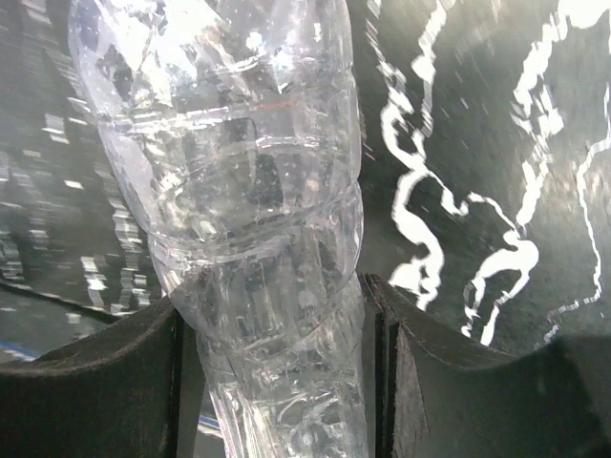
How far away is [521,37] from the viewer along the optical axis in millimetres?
151

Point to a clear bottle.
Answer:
[221,172]

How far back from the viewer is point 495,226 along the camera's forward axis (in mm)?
181

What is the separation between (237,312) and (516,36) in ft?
0.463

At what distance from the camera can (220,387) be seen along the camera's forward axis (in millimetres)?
118

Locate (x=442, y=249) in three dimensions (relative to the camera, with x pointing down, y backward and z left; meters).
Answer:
(0.010, -0.194, -0.064)

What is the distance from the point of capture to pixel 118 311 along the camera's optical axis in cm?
29.6

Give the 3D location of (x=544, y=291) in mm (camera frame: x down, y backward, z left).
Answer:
(28, -184, -108)

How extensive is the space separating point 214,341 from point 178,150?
4.9 centimetres

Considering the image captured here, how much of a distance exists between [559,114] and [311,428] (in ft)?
0.476

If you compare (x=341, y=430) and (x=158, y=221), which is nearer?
(x=158, y=221)

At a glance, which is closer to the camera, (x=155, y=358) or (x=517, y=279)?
(x=155, y=358)

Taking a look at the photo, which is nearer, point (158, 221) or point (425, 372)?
point (425, 372)

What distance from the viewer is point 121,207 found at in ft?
0.837

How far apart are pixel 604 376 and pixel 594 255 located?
170 millimetres

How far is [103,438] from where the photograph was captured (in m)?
0.060

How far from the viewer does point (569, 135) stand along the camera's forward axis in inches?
6.22

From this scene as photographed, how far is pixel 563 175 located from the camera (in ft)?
0.537
